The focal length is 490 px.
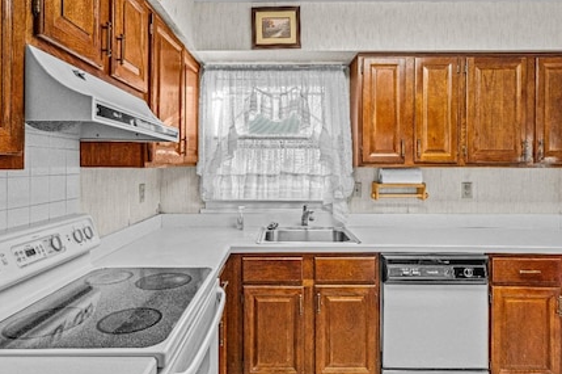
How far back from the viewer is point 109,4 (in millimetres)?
1672

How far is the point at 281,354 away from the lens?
287 centimetres

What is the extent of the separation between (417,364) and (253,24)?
2.32 metres

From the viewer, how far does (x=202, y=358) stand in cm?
152

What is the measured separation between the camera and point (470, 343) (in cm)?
283

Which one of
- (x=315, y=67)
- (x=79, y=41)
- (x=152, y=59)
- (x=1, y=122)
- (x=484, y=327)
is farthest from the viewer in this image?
(x=315, y=67)

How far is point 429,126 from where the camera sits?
10.5ft

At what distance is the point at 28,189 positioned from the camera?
69.3 inches

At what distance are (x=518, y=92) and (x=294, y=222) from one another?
1723 millimetres

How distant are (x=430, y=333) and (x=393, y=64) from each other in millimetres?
1678

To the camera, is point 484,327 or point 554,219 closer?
point 484,327

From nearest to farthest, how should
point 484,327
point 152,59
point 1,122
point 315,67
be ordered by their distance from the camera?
point 1,122 → point 152,59 → point 484,327 → point 315,67

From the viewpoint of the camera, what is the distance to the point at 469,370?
2.84 metres

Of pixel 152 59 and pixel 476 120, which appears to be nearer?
pixel 152 59

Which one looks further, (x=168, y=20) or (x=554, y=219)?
(x=554, y=219)

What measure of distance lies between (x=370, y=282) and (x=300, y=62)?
160 centimetres

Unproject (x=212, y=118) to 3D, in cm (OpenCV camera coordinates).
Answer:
(-48, -48, 346)

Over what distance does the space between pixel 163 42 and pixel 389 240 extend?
5.67ft

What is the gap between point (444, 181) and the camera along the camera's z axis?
352 cm

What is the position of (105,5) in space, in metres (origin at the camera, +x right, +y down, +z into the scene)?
(-0.60, -0.61, 1.64)

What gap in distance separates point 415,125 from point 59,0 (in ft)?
7.91

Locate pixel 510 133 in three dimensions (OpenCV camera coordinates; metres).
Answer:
(1.49, -0.35, 3.18)

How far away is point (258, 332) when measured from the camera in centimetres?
287
